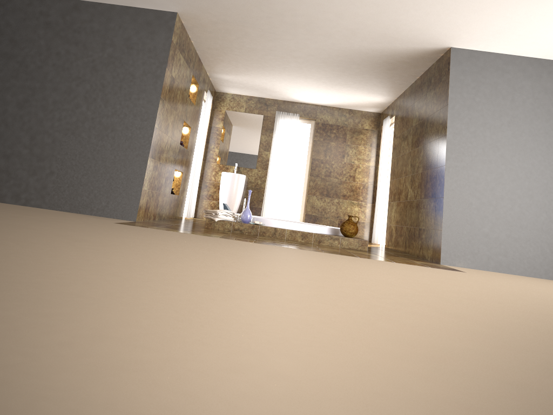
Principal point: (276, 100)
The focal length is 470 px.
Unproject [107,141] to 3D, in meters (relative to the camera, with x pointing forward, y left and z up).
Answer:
(5.33, 1.93, -0.48)

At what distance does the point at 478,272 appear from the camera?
466 centimetres

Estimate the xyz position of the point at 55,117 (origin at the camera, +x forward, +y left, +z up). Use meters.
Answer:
(5.40, 2.56, -0.20)

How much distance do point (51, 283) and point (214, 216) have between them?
4.41 meters

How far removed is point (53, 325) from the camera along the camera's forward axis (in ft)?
3.31

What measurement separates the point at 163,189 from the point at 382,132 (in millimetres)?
4573

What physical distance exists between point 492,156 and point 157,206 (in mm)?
4088

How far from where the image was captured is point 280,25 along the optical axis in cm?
567

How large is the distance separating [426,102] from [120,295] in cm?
554

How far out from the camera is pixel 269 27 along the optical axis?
5.77 metres

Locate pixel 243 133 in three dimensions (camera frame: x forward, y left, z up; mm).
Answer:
(9220, 656, -654)

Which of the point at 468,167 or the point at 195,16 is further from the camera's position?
the point at 195,16

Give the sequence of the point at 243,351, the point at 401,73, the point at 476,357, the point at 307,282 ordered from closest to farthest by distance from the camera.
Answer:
the point at 243,351 < the point at 476,357 < the point at 307,282 < the point at 401,73

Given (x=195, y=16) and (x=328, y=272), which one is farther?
(x=195, y=16)

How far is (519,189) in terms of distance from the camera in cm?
521

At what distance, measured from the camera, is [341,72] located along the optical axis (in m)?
7.12

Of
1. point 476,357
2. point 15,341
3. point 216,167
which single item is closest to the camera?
point 15,341

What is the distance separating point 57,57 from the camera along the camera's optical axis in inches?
219

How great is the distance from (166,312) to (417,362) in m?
0.65

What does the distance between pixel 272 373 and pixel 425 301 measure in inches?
58.3

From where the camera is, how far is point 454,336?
4.82ft

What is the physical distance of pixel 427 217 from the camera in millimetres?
5637

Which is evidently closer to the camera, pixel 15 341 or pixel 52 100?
pixel 15 341
